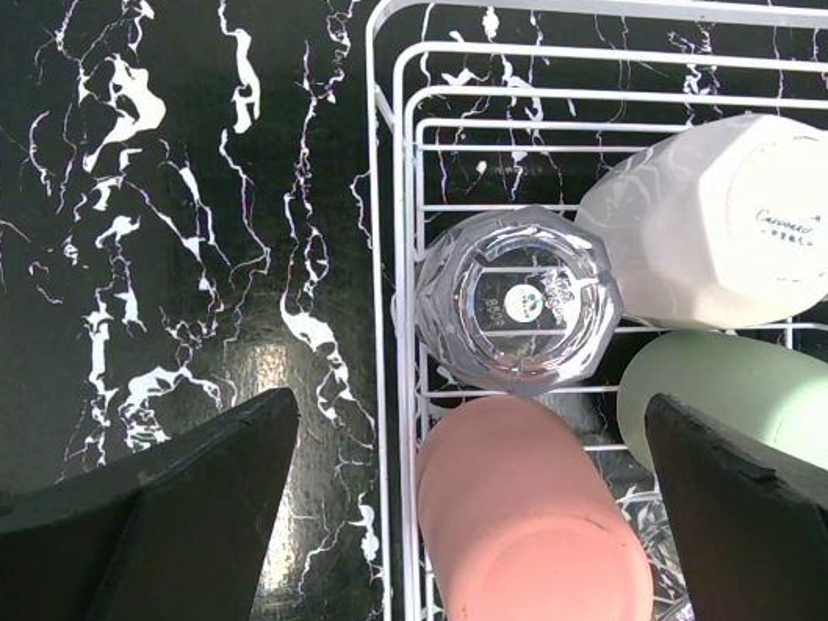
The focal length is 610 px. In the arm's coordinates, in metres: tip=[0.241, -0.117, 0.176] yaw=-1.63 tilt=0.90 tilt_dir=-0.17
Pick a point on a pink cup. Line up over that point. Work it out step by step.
Pink cup: pixel (536, 552)
Spot straight below the gripper: (432, 369)
Offset right in the picture: about 0.022 m
Offset up in the picture: about -0.045 m
Picture right, in the arm's axes = (cos(yaw), sin(yaw)) = (cos(-1.63), sin(-1.63)) = (-0.059, -0.998)
Picture up, in the arm's axes = (-sin(yaw), cos(yaw)) = (0.998, -0.059)
Move = offset right * picture right + offset up * picture up = 0.022 * (-0.059, -0.998) + (-0.045) * (0.998, -0.059) = (-0.046, -0.019) m
Target = tip + move = (0.241, -0.117) + (-0.046, -0.019) = (0.195, -0.136) m
Distance to move = sqrt((-0.046)^2 + (-0.019)^2) = 0.050 m
Already lined up (within 0.02 m)? 0.050 >= 0.02, so no
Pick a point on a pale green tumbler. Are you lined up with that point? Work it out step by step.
Pale green tumbler: pixel (777, 394)
Spot straight below the gripper: (432, 369)
Offset right in the picture: about 0.109 m
Offset up in the picture: about -0.003 m
Picture right, in the arm's axes = (cos(yaw), sin(yaw)) = (cos(-1.63), sin(-1.63)) = (-0.059, -0.998)
Picture up, in the arm's axes = (-sin(yaw), cos(yaw)) = (0.998, -0.059)
Move = offset right * picture right + offset up * picture up = 0.109 * (-0.059, -0.998) + (-0.003) * (0.998, -0.059) = (-0.009, -0.109) m
Target = tip + move = (0.241, -0.117) + (-0.009, -0.109) = (0.232, -0.226) m
Distance to move = sqrt((-0.009)^2 + (-0.109)^2) = 0.109 m
Lined up (within 0.02 m)? 0.109 >= 0.02, so no
